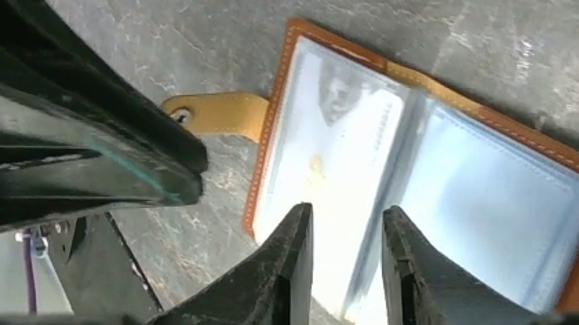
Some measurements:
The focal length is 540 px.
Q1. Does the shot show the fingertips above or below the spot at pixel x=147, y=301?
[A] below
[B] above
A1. [B] above

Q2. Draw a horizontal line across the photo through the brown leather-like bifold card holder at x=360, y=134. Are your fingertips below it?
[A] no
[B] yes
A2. [B] yes

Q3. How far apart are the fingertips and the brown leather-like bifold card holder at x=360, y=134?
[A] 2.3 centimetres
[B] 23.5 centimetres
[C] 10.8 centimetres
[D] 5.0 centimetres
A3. [D] 5.0 centimetres

